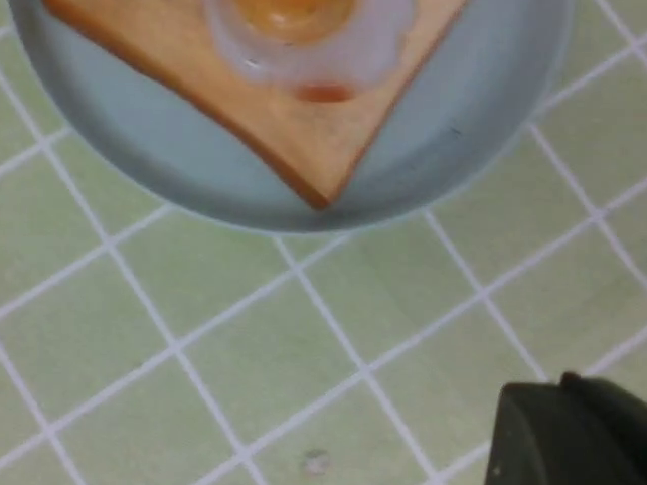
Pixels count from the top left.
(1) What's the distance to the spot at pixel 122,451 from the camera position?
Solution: Around 11.3 in.
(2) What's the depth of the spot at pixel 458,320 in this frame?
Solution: Roughly 12.3 in from the viewpoint.
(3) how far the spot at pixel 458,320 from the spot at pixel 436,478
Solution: approx 2.0 in
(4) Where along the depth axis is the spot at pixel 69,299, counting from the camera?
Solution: 11.4 in or so.
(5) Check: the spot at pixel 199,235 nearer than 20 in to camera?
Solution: yes
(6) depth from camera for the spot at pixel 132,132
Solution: Close to 11.7 in.
